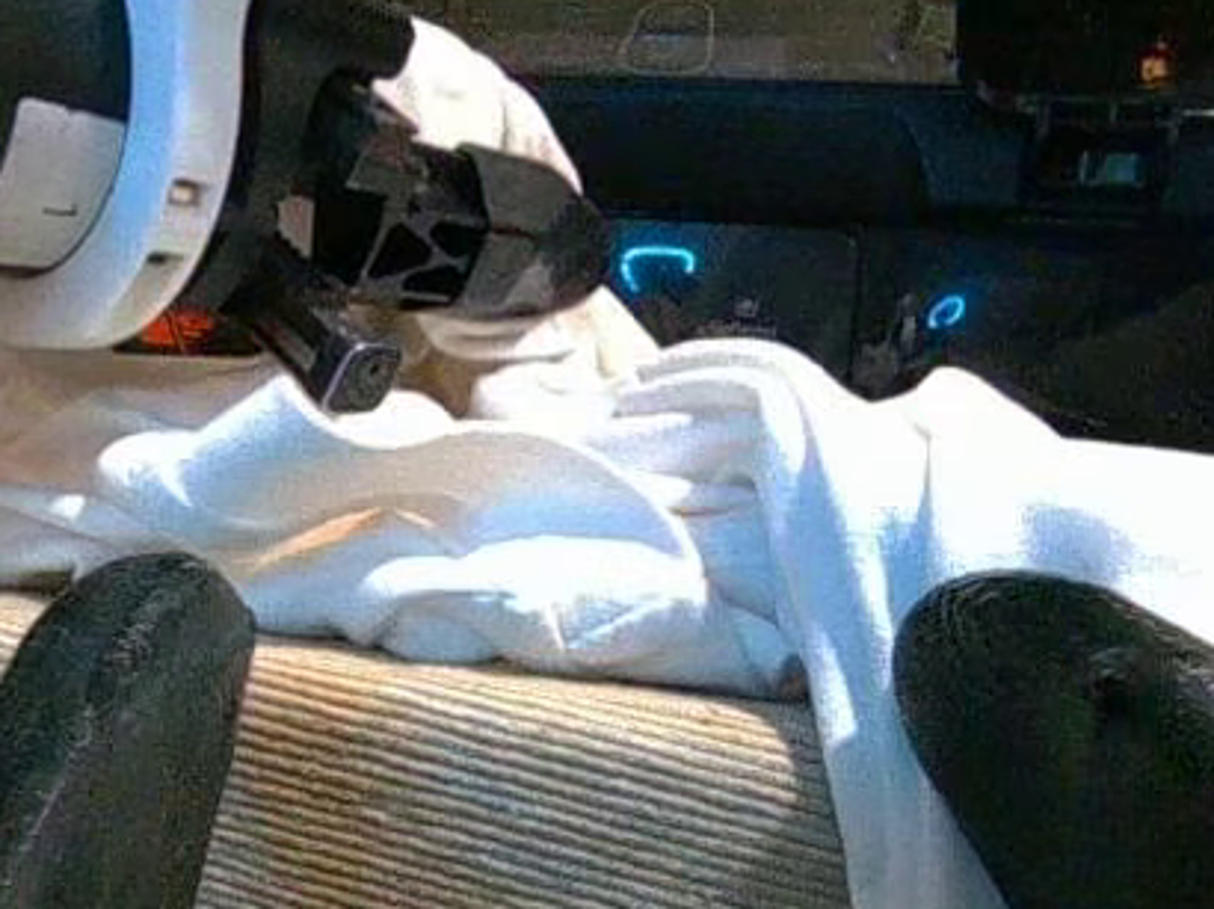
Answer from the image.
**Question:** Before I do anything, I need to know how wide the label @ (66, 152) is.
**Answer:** about 1.2 centimeters

